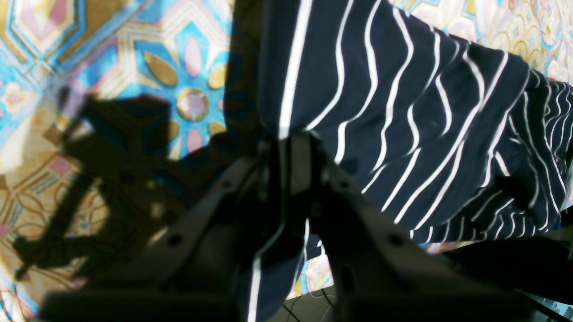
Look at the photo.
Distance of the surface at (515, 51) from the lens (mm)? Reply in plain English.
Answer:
The z-distance from the camera to the surface at (515, 51) is 238 millimeters.
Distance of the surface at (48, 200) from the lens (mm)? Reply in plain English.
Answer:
The z-distance from the camera to the surface at (48, 200) is 116 millimeters.
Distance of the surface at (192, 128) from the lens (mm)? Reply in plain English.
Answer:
The z-distance from the camera to the surface at (192, 128) is 133 millimeters.
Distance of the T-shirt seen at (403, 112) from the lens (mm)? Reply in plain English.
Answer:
The z-distance from the camera to the T-shirt seen at (403, 112) is 178 millimeters.
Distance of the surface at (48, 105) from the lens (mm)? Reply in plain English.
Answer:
The z-distance from the camera to the surface at (48, 105) is 106 millimeters.
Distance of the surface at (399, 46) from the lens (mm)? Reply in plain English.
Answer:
The z-distance from the camera to the surface at (399, 46) is 158 millimeters.
